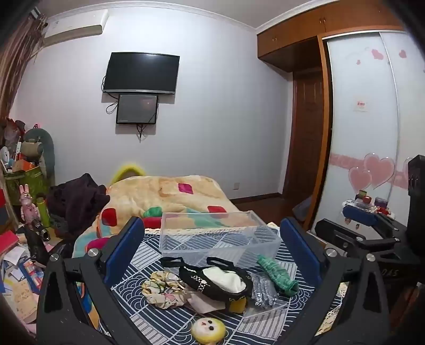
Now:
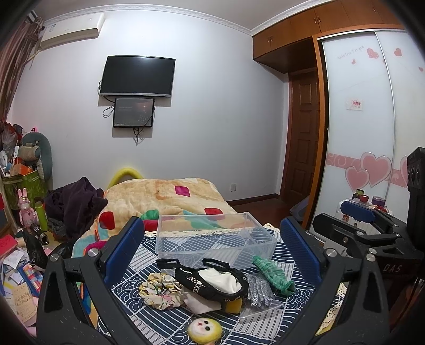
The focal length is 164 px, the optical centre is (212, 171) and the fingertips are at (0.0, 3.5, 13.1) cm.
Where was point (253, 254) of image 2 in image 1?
[257, 254]
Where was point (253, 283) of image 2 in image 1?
[257, 283]
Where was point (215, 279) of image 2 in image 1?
[219, 278]
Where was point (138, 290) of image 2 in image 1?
[140, 289]
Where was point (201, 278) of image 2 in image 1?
[206, 277]
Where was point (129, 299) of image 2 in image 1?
[132, 297]
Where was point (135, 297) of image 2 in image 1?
[138, 296]
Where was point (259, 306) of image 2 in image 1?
[263, 306]
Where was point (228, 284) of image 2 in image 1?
[232, 283]
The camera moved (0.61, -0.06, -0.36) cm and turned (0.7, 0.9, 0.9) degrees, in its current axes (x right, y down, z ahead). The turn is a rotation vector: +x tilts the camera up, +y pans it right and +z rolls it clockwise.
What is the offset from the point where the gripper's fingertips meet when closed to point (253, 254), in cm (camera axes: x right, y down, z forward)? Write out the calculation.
Match in image 1: (257, 254)
Lens distortion: too large to triangulate
Estimated depth ≈ 31.1 cm
Right of the camera ≈ 8.7 cm
Down from the camera ≈ 17.8 cm
From the fingertips = (right, down, depth) - fingertips = (8.7, 17.8, 31.1) - (0.0, 3.5, 13.1) = (8.7, 14.3, 18.0) cm
Between the fingers? no
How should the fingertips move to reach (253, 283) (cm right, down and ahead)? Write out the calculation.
Match in image 1: (257, 283)
Lens distortion: too large to triangulate
Estimated depth ≈ 24.1 cm
Right of the camera ≈ 7.4 cm
Down from the camera ≈ 20.5 cm
From the fingertips = (right, down, depth) - fingertips = (7.4, 20.5, 24.1) - (0.0, 3.5, 13.1) = (7.4, 17.0, 11.0) cm
Between the fingers? no
